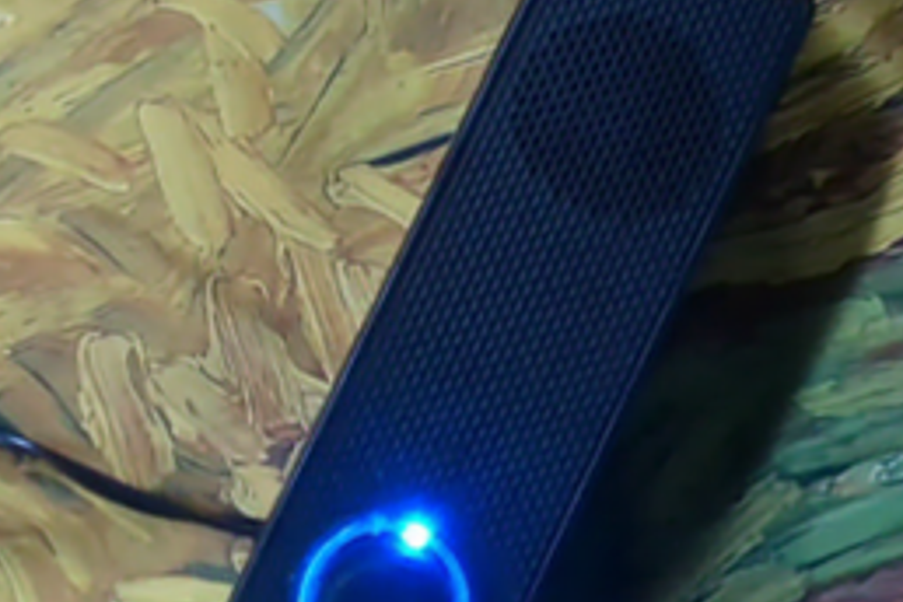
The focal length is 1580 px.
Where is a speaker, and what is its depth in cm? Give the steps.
Pixel: (418, 533)
Edges: (396, 266), (639, 384)
Size in pixels = sqrt((639 - 396)^2 + (384 - 266)^2) = 270 px
Real size ≈ 5.7 cm
Depth = focal length * real size / size in pixels = 1580 * 5.7 / 270 = 33.4 cm
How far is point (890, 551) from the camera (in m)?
0.380
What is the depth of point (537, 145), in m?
0.331
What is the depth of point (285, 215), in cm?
38.5
